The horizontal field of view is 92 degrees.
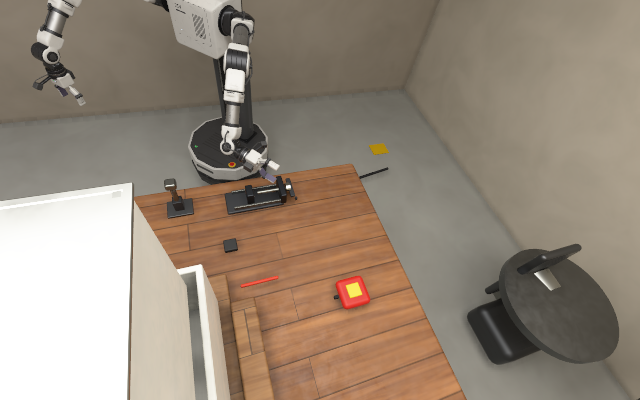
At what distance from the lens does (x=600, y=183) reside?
1.768 metres

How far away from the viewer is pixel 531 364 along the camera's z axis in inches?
73.12

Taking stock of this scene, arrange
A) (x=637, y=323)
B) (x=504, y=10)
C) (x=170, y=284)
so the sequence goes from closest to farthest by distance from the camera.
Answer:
(x=170, y=284)
(x=637, y=323)
(x=504, y=10)

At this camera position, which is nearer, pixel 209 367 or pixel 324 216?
pixel 209 367

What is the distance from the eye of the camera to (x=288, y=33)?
2512 mm

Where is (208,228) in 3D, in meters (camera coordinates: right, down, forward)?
(-0.448, 0.115, 1.242)

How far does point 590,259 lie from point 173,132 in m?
3.098

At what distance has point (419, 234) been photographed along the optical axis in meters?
2.300

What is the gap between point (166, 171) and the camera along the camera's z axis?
2.335m

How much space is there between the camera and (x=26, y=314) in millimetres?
335

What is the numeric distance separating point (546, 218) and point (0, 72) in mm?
3875

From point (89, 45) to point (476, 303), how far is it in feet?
10.424

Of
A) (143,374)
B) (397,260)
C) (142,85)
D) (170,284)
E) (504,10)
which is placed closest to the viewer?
(143,374)

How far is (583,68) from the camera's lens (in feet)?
5.737

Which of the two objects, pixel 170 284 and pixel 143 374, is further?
pixel 170 284

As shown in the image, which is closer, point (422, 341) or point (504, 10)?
point (422, 341)

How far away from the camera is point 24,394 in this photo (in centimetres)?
29.6

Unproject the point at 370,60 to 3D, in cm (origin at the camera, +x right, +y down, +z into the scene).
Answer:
(48.4, -133.7, 296.1)

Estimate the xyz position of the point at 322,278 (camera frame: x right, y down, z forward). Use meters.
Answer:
(0.010, 0.300, 1.181)

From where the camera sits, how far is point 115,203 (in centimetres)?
42.7

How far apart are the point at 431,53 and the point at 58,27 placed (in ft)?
9.033

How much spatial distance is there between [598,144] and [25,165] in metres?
3.704

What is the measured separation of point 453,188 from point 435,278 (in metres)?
0.883
